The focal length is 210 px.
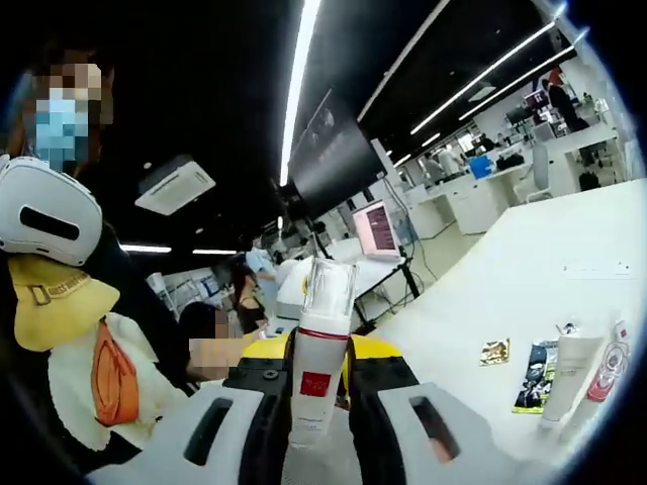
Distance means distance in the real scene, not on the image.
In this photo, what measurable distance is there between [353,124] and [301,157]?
1.316ft

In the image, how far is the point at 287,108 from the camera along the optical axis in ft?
6.76

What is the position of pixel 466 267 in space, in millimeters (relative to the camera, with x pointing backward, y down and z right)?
(-661, 90, 544)

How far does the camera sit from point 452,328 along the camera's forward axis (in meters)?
0.44

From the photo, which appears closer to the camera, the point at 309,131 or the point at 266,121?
the point at 309,131

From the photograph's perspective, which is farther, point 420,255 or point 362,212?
point 420,255

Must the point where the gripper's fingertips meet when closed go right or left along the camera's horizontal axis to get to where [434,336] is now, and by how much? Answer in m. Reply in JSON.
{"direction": "right", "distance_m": 0.279}

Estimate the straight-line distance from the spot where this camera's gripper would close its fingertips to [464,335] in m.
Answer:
0.45

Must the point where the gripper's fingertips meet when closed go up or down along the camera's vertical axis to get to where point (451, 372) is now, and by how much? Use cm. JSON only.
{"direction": "down", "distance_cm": 20.7}

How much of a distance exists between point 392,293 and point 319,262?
2.19m

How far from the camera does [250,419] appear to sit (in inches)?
1.75

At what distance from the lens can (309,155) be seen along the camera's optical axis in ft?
2.86

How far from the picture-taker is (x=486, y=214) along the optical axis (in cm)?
209.4

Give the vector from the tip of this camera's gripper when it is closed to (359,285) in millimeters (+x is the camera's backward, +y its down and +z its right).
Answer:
(-659, 104, 134)

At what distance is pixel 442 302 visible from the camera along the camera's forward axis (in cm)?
57.3

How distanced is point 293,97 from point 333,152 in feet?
5.67

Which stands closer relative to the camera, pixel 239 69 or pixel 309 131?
pixel 309 131

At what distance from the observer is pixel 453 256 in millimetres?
2416

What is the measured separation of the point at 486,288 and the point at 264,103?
2.75m

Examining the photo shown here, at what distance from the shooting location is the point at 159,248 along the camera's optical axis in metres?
3.89

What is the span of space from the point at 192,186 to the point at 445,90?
17.370ft

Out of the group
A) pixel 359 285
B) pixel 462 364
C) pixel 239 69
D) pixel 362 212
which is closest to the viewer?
pixel 462 364

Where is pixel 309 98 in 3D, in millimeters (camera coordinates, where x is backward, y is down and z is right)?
(-2522, -2046, -153)

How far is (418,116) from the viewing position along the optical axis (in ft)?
14.04

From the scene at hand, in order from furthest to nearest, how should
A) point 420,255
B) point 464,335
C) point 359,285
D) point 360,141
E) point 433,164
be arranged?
point 433,164 → point 420,255 → point 359,285 → point 360,141 → point 464,335

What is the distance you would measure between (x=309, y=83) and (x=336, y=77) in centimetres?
39.0

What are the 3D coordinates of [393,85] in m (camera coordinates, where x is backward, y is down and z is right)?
(-2.847, -2.780, 1.286)
